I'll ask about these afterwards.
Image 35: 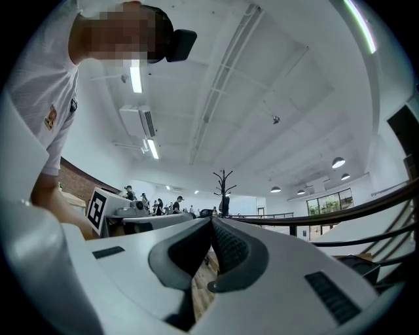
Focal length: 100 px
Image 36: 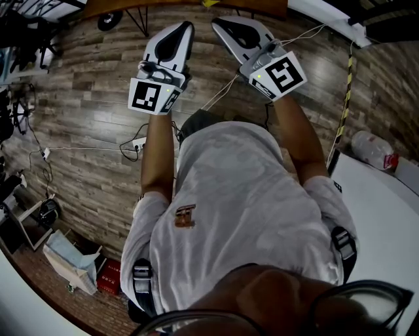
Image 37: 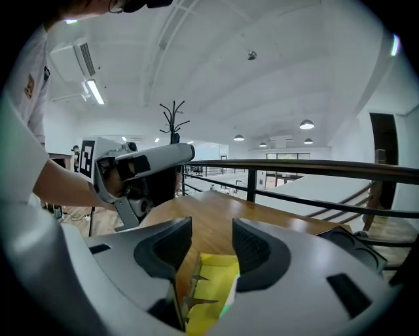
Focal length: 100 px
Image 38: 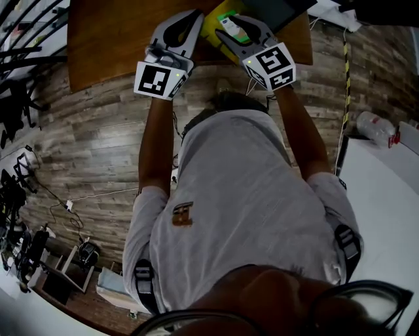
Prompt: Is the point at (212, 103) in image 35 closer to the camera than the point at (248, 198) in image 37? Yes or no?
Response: No.

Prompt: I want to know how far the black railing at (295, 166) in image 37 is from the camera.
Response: Around 0.45m.

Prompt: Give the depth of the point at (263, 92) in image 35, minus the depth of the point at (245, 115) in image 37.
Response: -3.13m.

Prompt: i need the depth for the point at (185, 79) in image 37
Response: Around 2.91m.

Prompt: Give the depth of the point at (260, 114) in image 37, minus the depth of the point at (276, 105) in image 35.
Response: 2.54m.

